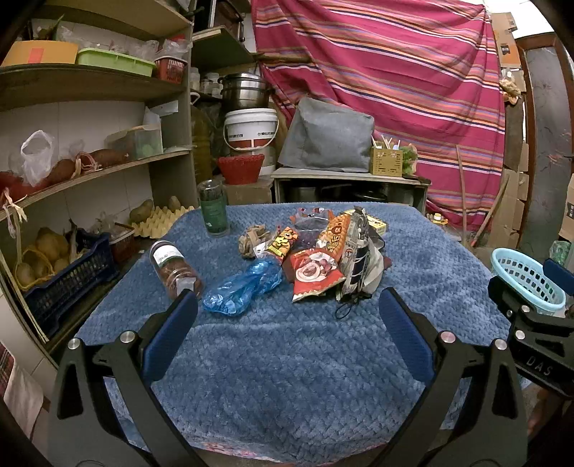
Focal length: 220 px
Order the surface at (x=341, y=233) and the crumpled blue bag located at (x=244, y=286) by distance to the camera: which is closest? The crumpled blue bag located at (x=244, y=286) is nearer.
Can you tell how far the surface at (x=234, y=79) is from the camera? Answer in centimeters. 96.8 centimeters, roughly.
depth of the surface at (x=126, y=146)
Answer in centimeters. That's 58.1 centimeters.
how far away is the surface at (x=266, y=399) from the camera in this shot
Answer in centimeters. Its depth is about 16.0 centimeters.
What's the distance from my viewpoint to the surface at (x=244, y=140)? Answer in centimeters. The depth is 108.1 centimeters.
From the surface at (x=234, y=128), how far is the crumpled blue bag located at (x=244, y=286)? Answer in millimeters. Approximately 1022 millimeters.
